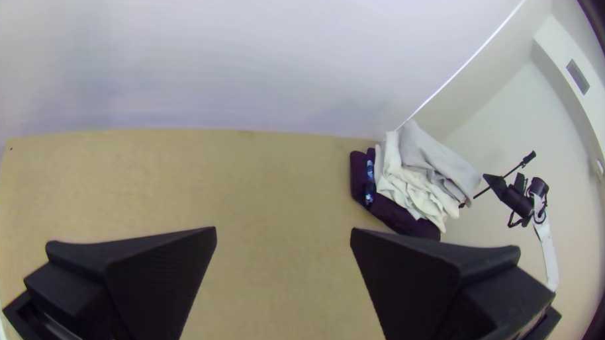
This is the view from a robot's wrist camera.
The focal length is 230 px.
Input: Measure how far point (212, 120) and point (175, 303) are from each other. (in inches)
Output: Estimated: 24 in.
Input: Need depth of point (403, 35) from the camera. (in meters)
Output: Approximately 0.58 m.
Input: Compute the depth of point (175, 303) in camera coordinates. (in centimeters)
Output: Approximately 6 cm.
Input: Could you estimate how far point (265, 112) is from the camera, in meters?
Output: Point (265, 112) sits about 0.67 m away.
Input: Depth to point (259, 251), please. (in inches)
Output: Point (259, 251) sits about 15 in away.
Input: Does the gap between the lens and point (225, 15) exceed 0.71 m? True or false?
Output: false
